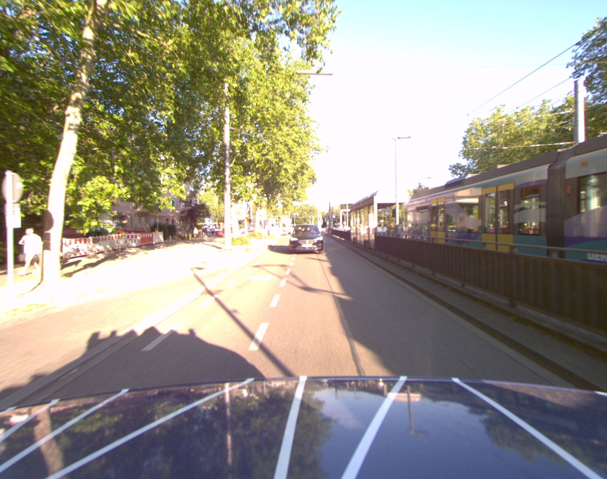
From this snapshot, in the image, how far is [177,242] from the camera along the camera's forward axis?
29.9m

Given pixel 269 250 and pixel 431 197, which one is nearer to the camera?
pixel 431 197

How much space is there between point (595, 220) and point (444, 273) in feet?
9.61

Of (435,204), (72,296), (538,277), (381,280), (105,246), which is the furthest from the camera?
(105,246)

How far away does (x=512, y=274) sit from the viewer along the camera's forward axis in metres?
4.36

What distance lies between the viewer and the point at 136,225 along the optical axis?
32.1m

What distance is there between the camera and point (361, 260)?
526 inches

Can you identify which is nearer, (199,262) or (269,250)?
(199,262)

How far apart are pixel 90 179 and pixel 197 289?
5.72m

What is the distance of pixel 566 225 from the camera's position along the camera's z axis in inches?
252

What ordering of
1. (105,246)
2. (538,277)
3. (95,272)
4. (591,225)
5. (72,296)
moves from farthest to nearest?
(105,246)
(95,272)
(72,296)
(591,225)
(538,277)

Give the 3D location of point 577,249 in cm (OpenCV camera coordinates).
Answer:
(571, 20, 618)

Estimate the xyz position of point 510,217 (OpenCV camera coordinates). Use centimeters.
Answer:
(577, -61, 823)

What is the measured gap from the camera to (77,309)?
5857mm

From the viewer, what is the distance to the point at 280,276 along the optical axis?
976 centimetres

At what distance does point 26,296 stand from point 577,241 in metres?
12.1

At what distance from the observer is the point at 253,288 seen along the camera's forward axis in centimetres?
799

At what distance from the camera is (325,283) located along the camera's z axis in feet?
27.8

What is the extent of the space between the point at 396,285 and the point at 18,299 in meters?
8.78

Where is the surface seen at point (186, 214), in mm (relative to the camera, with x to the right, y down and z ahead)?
(-16812, -3659, 42629)

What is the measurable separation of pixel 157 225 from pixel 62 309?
29243 millimetres

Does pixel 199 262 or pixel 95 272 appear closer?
pixel 95 272

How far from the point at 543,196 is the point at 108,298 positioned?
1049cm
